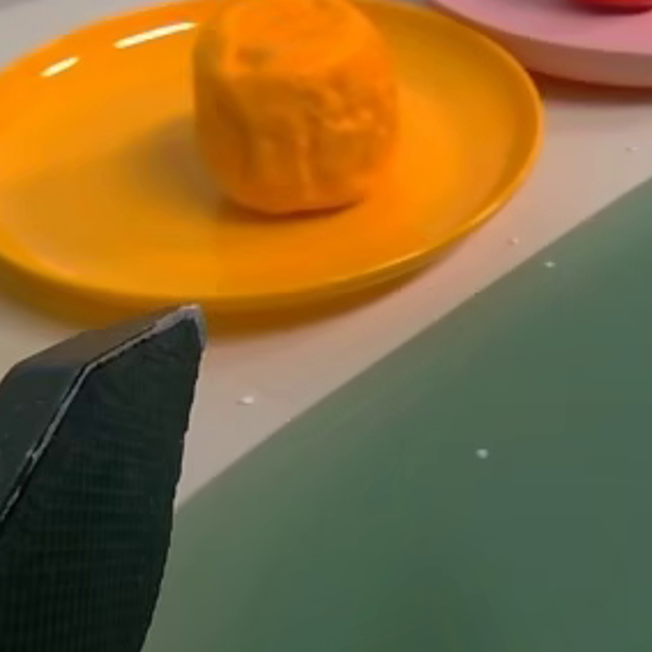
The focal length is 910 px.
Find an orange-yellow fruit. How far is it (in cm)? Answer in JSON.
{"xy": [296, 84], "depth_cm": 25.4}
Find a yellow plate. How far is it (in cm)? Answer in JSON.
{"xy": [72, 173], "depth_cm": 30.2}
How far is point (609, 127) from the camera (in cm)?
33.7
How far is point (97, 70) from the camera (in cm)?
34.5
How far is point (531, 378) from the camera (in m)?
0.230
